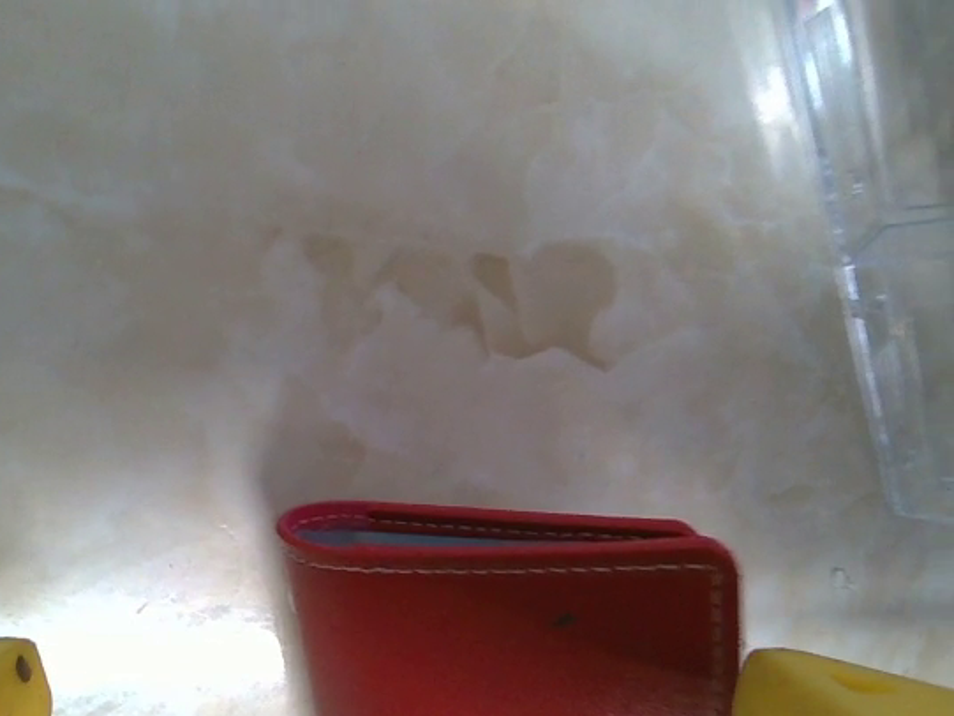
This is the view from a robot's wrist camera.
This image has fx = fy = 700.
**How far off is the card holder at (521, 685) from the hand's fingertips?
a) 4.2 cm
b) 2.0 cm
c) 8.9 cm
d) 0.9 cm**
b) 2.0 cm

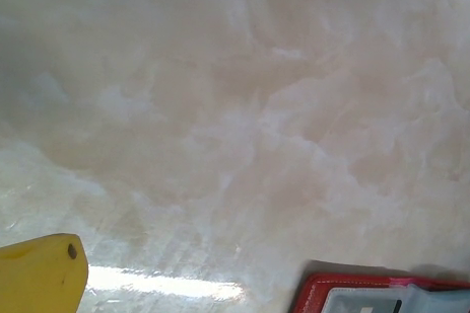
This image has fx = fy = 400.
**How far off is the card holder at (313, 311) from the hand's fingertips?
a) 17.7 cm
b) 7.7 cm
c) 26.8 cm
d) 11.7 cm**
d) 11.7 cm

